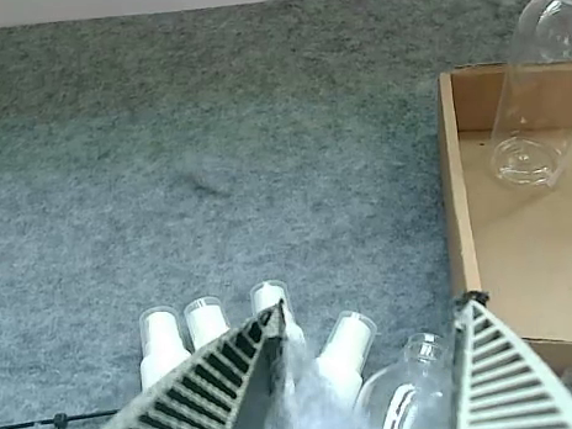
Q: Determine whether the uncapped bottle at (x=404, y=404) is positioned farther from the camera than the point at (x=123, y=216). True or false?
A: False.
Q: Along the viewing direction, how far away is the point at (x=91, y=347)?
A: Roughly 26 cm.
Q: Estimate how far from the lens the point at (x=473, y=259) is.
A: Roughly 21 cm.
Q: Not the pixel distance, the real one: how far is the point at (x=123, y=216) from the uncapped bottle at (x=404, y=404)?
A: Roughly 18 cm.
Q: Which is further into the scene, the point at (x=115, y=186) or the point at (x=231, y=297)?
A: The point at (x=115, y=186).
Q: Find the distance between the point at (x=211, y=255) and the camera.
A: Roughly 28 cm.
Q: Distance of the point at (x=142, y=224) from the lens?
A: Roughly 30 cm.
